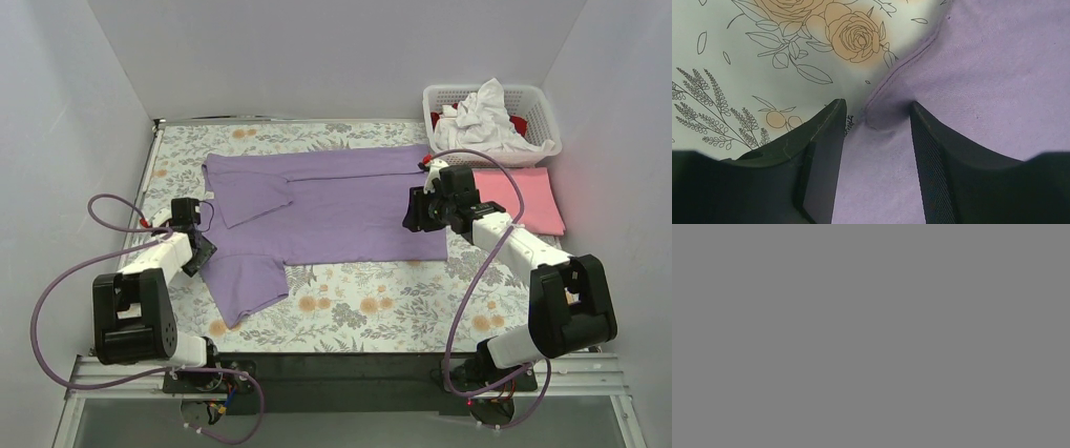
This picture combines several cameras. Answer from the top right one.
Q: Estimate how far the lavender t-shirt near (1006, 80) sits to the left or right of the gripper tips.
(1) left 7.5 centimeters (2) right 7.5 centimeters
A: (2)
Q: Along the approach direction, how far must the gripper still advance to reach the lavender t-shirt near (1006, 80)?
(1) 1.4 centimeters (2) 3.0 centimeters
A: (1)
